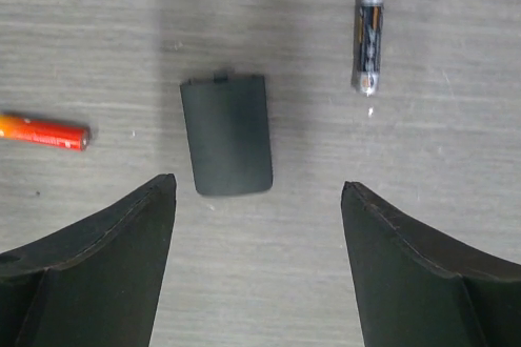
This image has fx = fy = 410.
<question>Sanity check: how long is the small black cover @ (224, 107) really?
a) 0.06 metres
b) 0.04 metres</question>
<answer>a</answer>
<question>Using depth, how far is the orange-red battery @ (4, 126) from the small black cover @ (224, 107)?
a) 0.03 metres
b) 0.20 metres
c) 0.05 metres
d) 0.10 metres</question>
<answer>d</answer>
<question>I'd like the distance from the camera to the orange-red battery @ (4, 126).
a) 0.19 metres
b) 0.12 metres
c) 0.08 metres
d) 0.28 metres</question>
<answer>a</answer>
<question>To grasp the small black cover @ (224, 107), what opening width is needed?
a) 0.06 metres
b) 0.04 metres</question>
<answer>b</answer>
